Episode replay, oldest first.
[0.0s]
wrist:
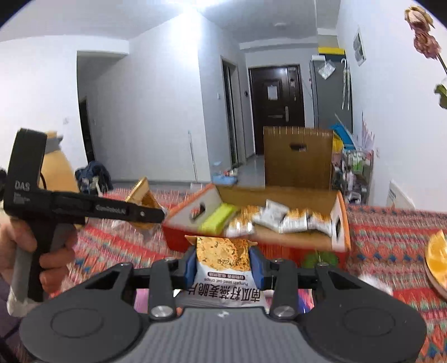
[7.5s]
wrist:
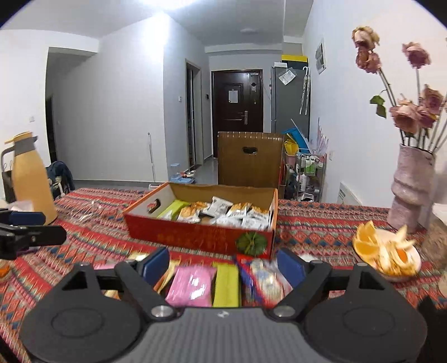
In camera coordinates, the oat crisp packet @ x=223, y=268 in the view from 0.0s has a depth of 11.6 cm.
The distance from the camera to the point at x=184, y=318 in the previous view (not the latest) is 5.2 cm.
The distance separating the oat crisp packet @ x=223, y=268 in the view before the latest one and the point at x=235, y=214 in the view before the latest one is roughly 40.0 cm.
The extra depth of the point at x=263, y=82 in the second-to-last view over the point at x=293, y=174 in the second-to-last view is 291.6 cm.
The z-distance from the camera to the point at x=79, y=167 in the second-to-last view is 226.6 cm.
